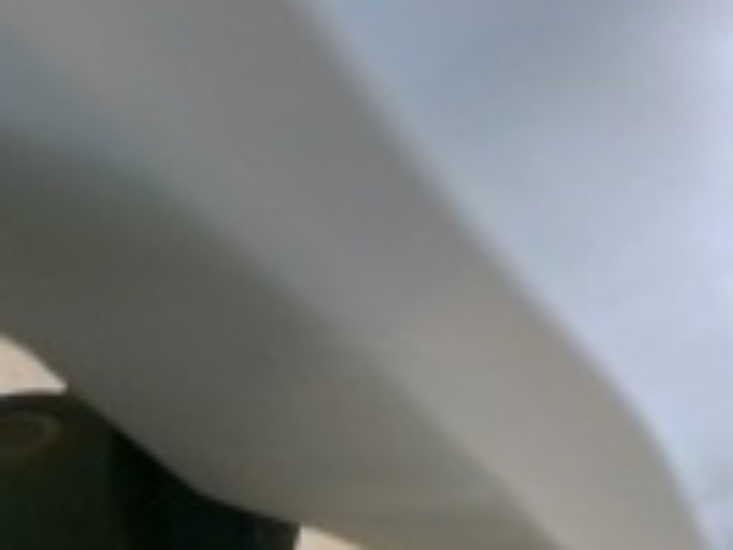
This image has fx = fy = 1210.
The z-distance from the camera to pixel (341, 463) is 6.9 centimetres.
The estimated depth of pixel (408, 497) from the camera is 7.1 centimetres.
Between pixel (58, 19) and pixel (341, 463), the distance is 3.3 centimetres.
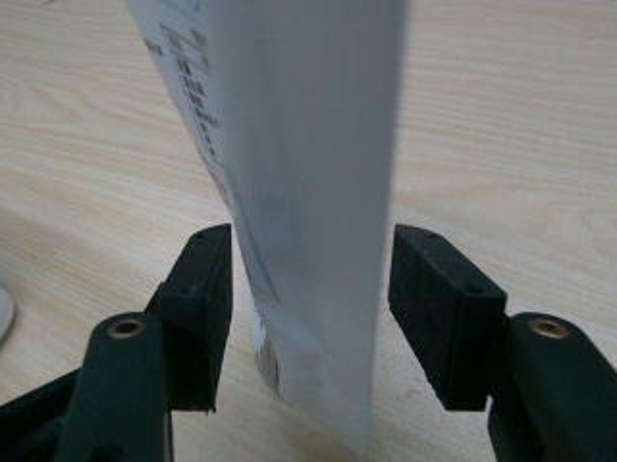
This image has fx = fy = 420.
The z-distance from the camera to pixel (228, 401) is 13.7 centimetres.
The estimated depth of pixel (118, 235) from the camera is 18.7 centimetres.
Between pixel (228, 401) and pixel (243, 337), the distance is 2.3 centimetres.
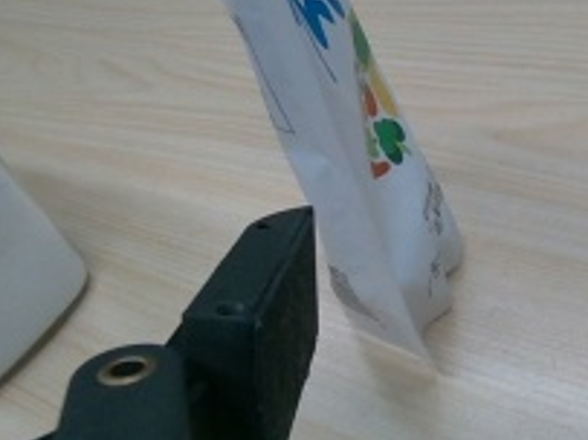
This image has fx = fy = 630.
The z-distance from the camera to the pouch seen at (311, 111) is 11.6 centimetres.
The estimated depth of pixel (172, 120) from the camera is 33.0 centimetres.
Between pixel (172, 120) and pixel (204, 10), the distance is 12.6 centimetres.
